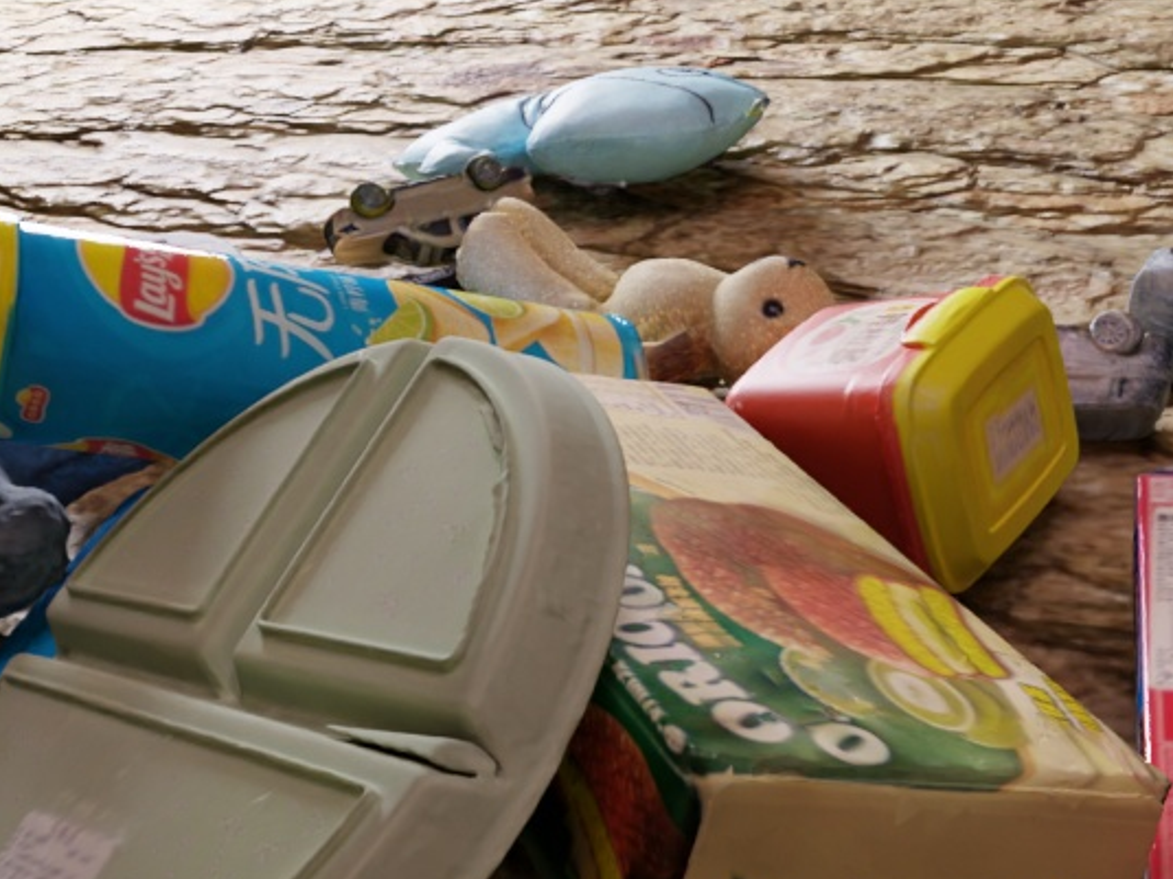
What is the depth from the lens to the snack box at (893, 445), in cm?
62.1
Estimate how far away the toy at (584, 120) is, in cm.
90.1
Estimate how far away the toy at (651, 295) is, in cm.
73.0
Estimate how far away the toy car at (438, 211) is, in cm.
85.2
